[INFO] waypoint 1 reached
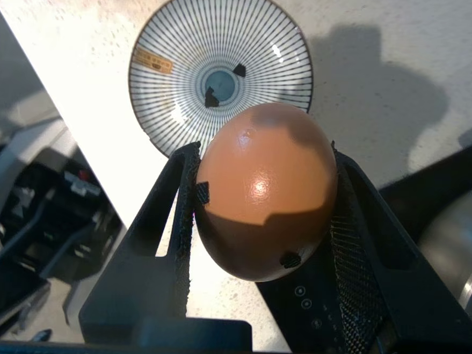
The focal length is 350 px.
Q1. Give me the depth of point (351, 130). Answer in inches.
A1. 14.8 inches

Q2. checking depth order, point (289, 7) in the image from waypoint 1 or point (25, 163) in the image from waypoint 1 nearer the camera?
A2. Point (289, 7) in the image from waypoint 1

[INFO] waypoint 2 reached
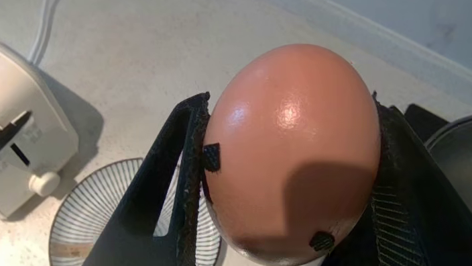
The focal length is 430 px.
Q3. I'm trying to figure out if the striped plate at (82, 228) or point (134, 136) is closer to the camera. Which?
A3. The striped plate at (82, 228)

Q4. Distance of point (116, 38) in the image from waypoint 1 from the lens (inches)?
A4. 13.4 inches

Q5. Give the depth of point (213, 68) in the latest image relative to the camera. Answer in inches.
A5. 24.6 inches

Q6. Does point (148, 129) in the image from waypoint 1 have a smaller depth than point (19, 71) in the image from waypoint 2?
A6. Yes

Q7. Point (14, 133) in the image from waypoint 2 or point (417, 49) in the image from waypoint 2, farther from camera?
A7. Point (417, 49) in the image from waypoint 2

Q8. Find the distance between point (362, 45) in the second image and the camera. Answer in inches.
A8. 25.8 inches

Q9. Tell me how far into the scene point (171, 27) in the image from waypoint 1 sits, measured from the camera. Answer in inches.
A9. 12.8 inches

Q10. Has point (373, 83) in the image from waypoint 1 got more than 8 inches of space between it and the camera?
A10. Yes

